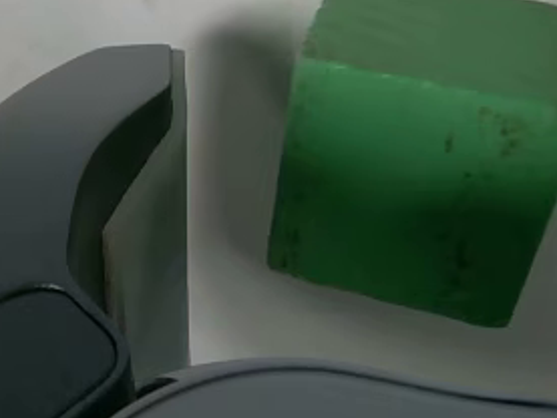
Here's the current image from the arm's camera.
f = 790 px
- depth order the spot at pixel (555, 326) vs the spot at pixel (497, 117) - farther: spot at pixel (555, 326)
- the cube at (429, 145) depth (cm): 10.7
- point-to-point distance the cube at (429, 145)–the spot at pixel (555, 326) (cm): 8.0
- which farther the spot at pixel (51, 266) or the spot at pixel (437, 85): spot at pixel (437, 85)
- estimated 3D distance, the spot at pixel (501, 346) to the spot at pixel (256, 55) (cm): 8.2
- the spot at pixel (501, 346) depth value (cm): 17.7
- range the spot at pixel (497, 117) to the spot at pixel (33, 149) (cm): 5.8
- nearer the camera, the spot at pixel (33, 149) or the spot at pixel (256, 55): spot at pixel (33, 149)
